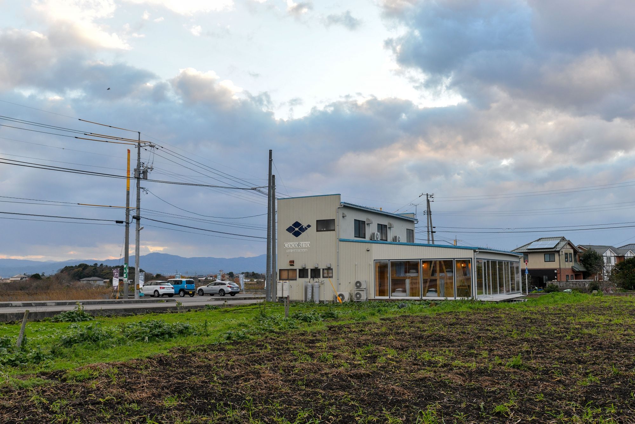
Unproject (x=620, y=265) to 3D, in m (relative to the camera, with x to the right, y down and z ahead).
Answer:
(28.56, 5.01, 47.00)

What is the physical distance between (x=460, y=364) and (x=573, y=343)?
3.63 m

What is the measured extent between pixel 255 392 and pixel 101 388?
2.09 m

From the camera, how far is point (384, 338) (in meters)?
11.0

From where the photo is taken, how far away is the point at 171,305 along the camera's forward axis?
961 inches

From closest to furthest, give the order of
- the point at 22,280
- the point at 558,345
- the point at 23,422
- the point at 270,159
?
the point at 23,422, the point at 558,345, the point at 270,159, the point at 22,280

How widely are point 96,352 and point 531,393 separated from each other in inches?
307

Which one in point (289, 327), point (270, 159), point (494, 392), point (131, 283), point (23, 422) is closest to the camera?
point (23, 422)

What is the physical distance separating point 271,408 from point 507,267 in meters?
28.0

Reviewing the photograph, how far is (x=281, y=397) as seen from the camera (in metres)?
6.07

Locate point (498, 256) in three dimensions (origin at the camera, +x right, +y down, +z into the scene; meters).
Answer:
(10.56, 2.62, 29.08)

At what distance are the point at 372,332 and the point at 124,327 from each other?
237 inches

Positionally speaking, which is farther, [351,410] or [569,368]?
[569,368]

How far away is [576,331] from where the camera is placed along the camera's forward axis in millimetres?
12148

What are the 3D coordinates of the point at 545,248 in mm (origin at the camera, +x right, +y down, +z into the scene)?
(31119, 4923, 68125)

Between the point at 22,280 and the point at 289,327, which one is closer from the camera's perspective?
the point at 289,327

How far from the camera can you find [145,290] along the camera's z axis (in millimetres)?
44562

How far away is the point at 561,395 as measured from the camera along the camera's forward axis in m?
6.05

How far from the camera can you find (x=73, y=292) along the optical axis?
37312mm

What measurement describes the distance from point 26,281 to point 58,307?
34010 mm

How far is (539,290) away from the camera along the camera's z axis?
52.2 meters

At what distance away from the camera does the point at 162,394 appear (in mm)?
6273

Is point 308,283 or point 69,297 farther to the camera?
point 69,297
